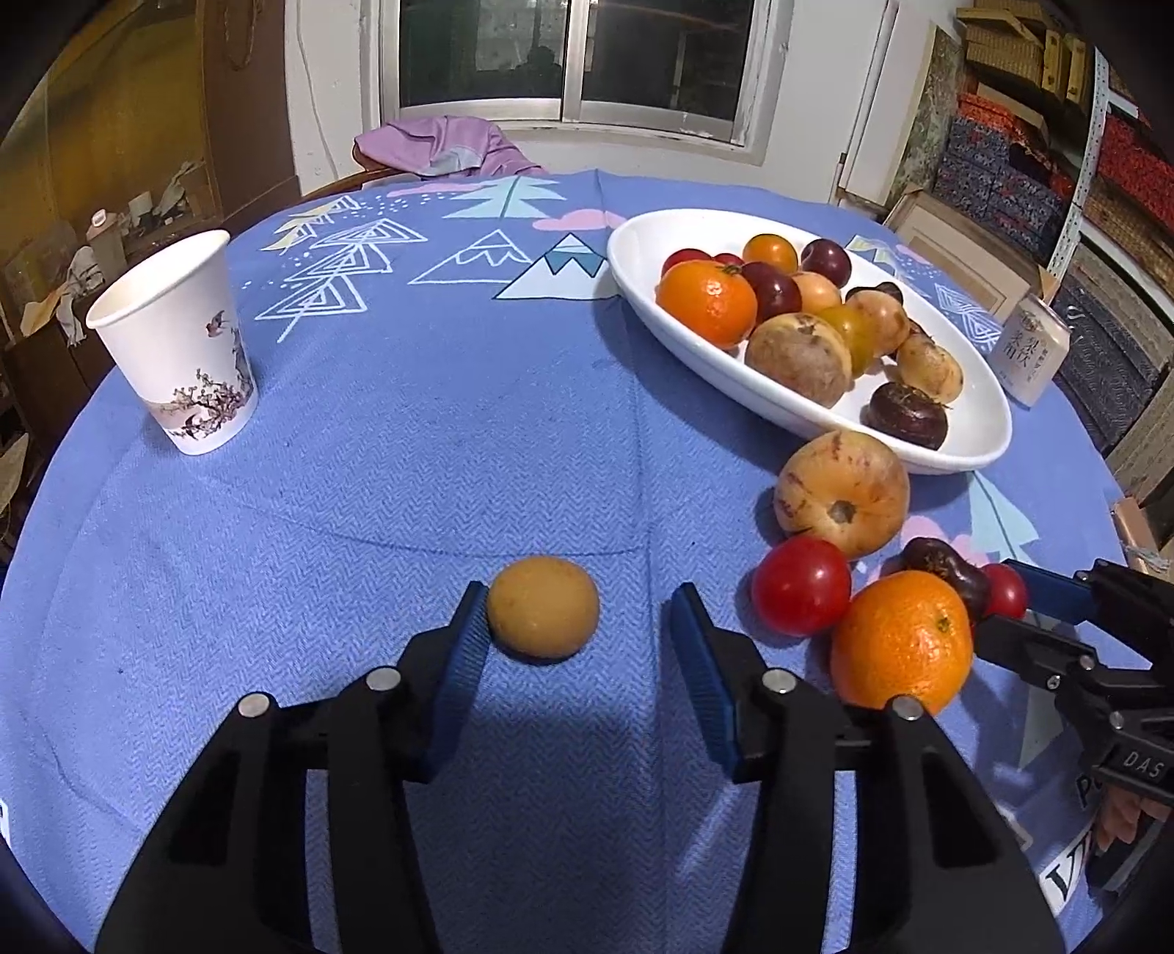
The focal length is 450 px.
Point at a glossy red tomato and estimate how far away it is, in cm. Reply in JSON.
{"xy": [800, 591], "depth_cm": 11.0}
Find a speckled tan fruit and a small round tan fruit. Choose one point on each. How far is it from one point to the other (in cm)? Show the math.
Speckled tan fruit: at (544, 601), depth ≈ 10.7 cm
Small round tan fruit: at (841, 488), depth ≈ 12.1 cm
Difference in the image plane ≈ 9.2 cm
Depth difference = 12.1 − 10.7 = 1.4 cm
Distance = √(difference in the image plane² + depth difference²) = √(9.2² + 1.4²) = 9.3 cm
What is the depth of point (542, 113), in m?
0.994
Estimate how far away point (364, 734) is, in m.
0.060
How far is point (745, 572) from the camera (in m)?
0.139
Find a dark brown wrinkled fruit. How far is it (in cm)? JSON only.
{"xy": [927, 555], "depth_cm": 11.8}
